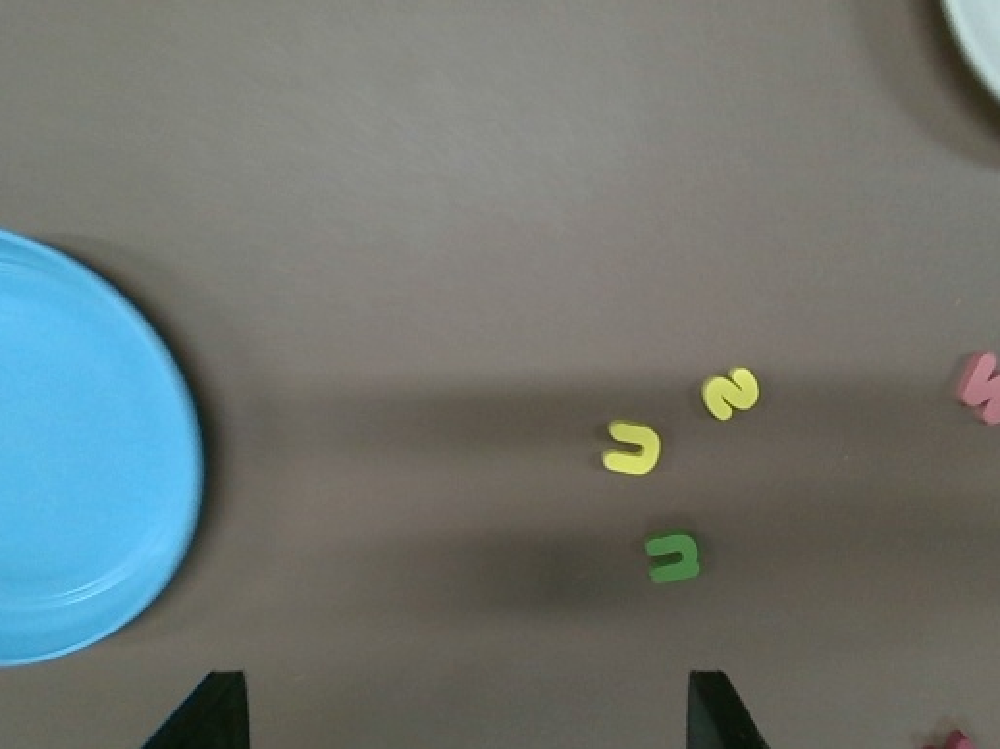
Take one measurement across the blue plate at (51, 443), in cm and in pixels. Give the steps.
Physical size: about 18.5 cm
Edge pixels: (48, 247), (48, 657)
Size in pixels = 657 - 247 = 410 px
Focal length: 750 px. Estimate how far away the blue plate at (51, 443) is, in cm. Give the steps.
Distance from the camera = focal length * physical size / size in pixels = 750 * 18.5 / 410 = 33.8 cm
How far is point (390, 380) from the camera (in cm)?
34.3
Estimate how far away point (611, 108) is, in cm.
32.3
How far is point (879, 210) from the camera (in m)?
0.335
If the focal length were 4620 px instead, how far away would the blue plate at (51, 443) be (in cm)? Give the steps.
Distance from the camera = focal length * physical size / size in pixels = 4620 * 18.5 / 410 = 208.5 cm
